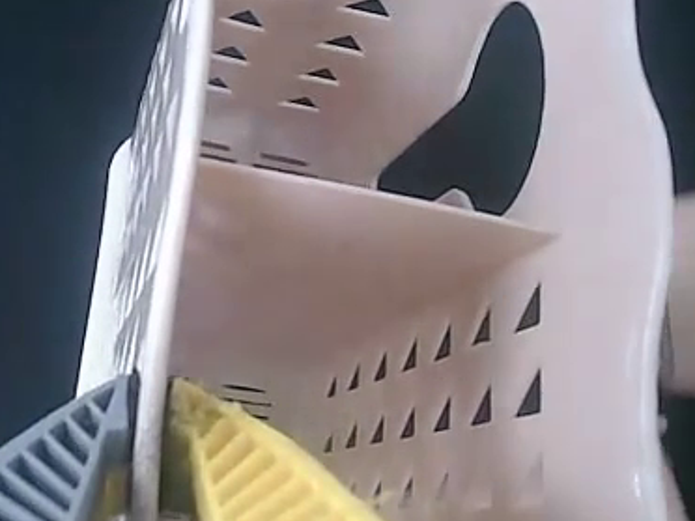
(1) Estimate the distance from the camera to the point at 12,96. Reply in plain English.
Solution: It's roughly 337 millimetres from the lens.
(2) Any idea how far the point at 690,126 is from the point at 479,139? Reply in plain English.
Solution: 68 millimetres
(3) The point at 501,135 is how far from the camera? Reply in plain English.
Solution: Close to 310 millimetres.
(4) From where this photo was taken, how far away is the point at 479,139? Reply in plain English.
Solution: It's roughly 311 millimetres from the lens.
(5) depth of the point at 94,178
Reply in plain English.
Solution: Depth: 320 millimetres.
